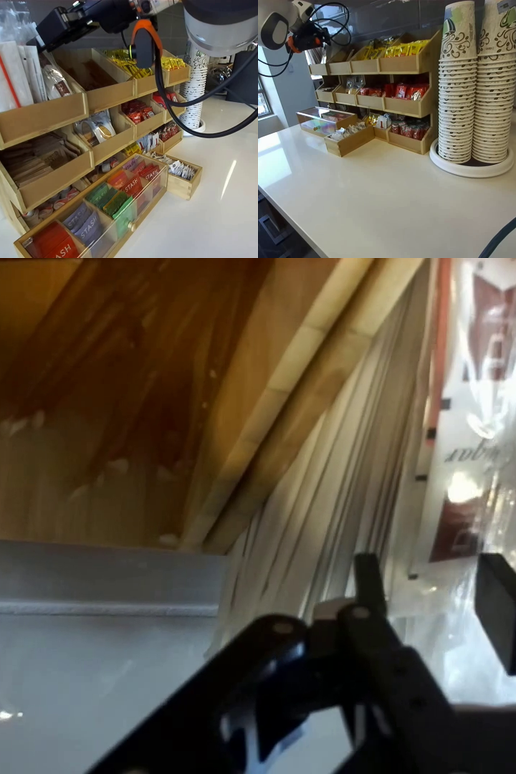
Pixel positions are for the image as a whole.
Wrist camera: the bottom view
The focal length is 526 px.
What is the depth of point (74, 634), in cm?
23.9
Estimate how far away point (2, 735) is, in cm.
22.6
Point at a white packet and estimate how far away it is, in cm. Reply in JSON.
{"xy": [483, 429], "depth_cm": 15.0}
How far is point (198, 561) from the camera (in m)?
0.262
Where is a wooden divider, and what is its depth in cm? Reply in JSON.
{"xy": [298, 401], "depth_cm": 16.0}
